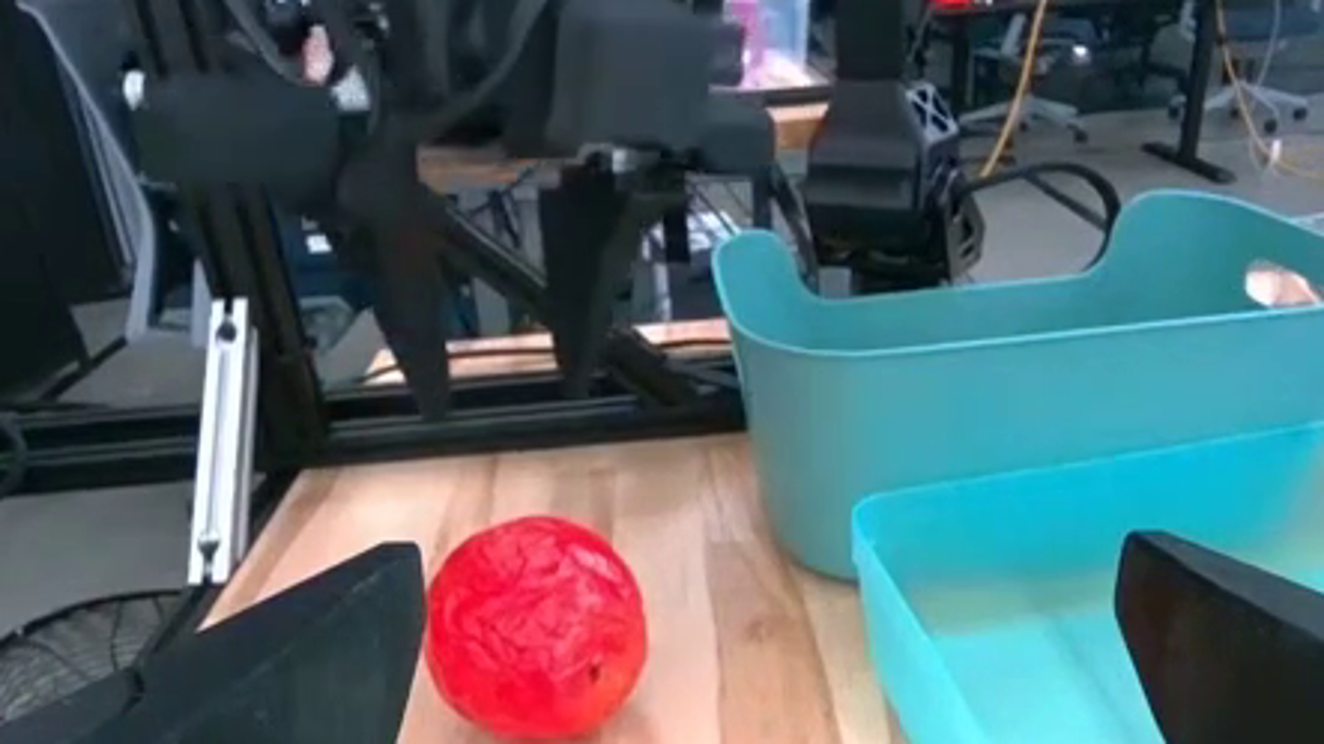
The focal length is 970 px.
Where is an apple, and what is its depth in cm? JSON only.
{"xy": [536, 628], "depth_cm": 32.3}
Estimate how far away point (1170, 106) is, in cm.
461.3
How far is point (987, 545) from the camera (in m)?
0.386
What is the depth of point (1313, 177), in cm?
368.5
